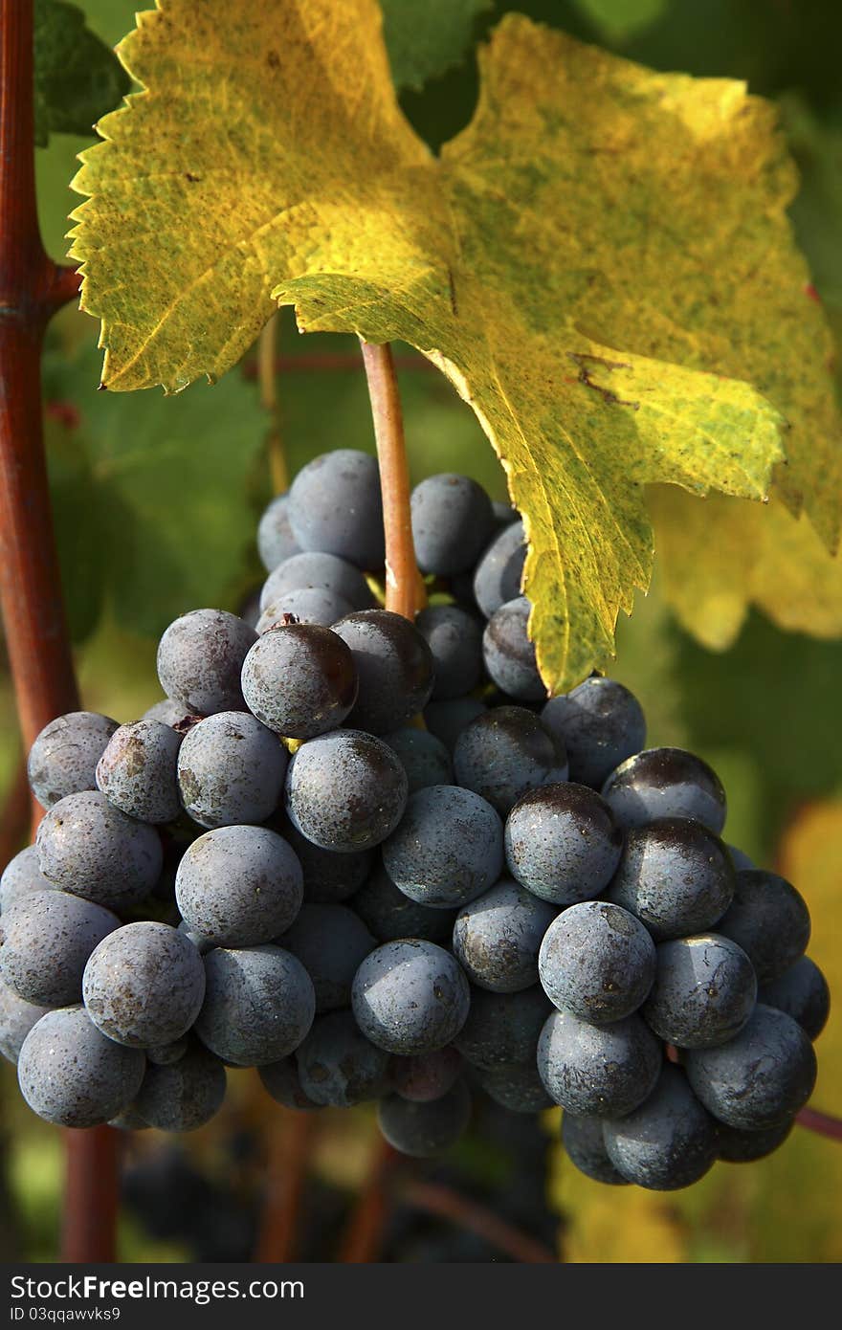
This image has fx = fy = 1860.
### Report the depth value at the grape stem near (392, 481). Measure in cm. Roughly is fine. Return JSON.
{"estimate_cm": 24}

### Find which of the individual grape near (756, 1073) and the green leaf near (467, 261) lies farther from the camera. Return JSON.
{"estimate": "green leaf"}

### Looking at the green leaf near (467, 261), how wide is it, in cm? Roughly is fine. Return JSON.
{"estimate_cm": 10}

